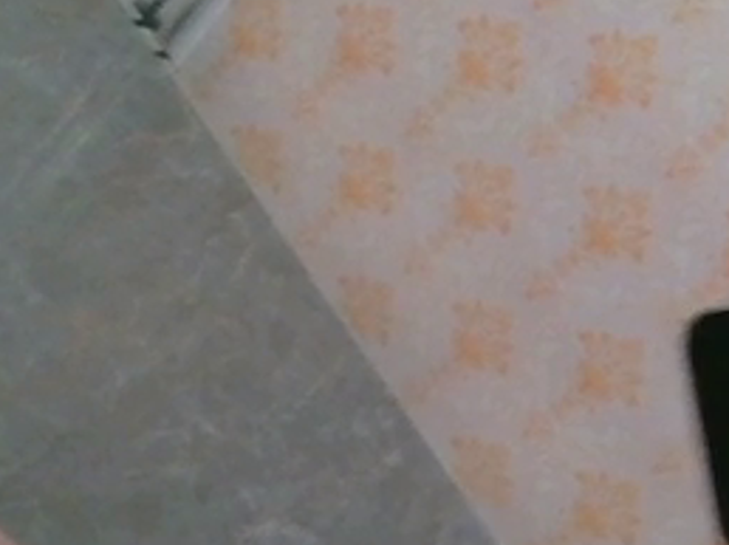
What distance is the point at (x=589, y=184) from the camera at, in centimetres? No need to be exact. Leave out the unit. 71
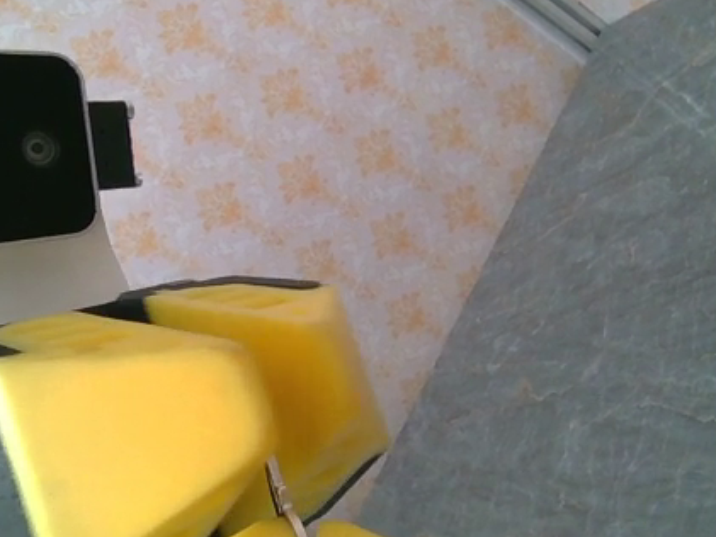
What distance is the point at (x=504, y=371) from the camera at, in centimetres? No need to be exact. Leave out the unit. 60
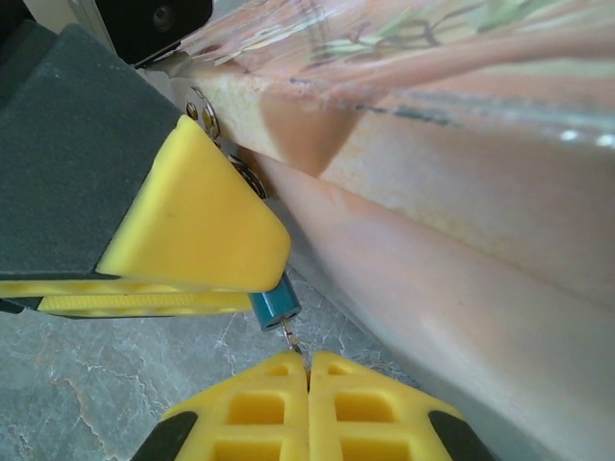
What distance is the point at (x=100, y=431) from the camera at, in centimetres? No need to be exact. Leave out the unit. 22
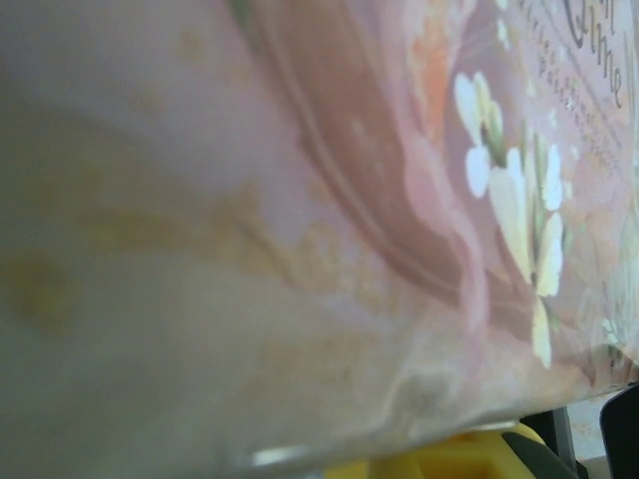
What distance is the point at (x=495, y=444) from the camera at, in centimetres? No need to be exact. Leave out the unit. 6
